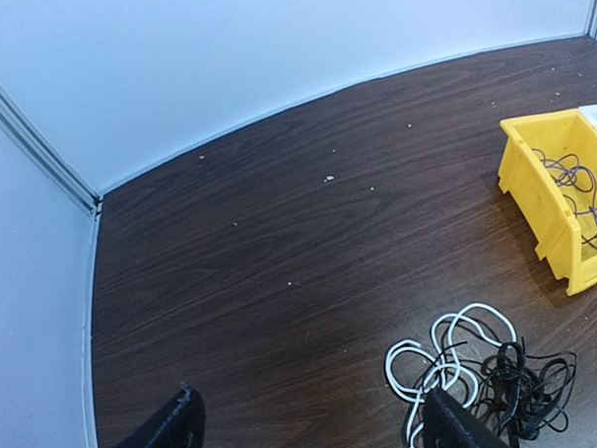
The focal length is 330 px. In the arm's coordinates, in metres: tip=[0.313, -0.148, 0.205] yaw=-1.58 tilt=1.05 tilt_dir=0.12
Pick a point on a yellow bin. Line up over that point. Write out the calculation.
Yellow bin: at (563, 132)
Where the gripper would land: (362, 426)
Error right in the image ≈ 0.266 m
Error up in the image ≈ 0.255 m
Image right, in the arm's axes = (cos(yaw), sin(yaw)) = (cos(-1.58), sin(-1.58)) = (-0.009, -1.000)
Image up, in the arm's axes = (-sin(yaw), cos(yaw)) = (1.000, -0.009)
Move = error right · image right + error up · image up = 0.266 · (-0.009, -1.000) + 0.255 · (1.000, -0.009) = (0.253, -0.268) m
Goal = tip + move = (0.313, -0.148) + (0.253, -0.268) = (0.566, -0.416) m
Distance to move = √(0.253² + (-0.268)²) = 0.369 m
Already lined up (within 0.02 m)? 0.369 ≥ 0.02, so no
